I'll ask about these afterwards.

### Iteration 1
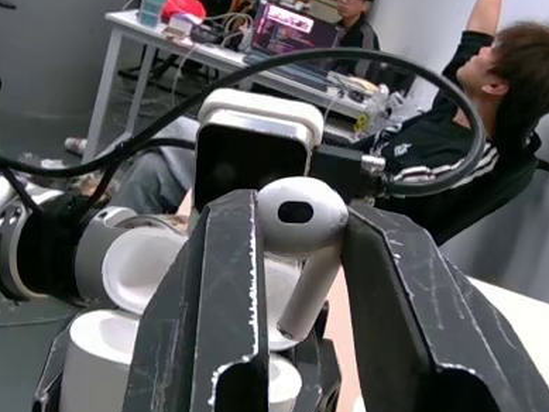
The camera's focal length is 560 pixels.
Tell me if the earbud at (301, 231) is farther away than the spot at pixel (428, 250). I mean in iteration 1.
Yes
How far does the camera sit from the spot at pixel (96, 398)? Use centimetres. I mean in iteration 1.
14.5

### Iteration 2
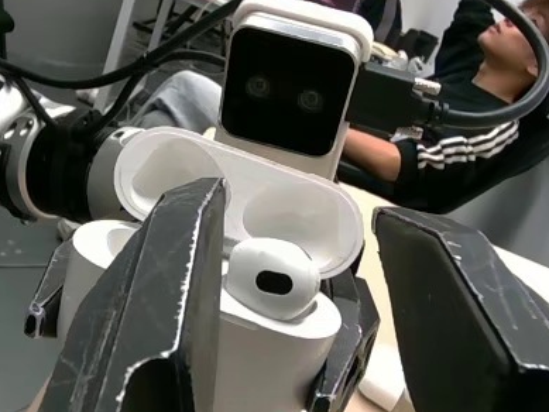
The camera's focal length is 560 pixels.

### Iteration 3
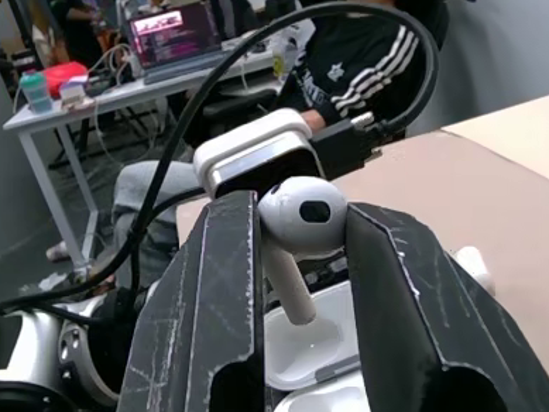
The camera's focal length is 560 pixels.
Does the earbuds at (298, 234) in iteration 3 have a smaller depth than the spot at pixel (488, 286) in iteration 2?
No
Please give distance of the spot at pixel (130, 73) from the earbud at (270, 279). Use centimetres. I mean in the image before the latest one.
19.0
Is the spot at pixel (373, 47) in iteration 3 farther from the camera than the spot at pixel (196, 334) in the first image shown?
Yes
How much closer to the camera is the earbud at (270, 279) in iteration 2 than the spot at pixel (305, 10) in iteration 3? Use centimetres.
15.8
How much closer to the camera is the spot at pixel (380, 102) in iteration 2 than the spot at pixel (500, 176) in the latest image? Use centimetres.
45.3
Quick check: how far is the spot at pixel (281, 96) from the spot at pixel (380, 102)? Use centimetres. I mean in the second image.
3.4
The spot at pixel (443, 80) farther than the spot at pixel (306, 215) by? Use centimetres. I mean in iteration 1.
16.9
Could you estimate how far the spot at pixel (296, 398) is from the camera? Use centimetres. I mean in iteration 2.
12.6
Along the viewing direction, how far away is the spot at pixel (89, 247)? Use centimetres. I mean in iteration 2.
12.7
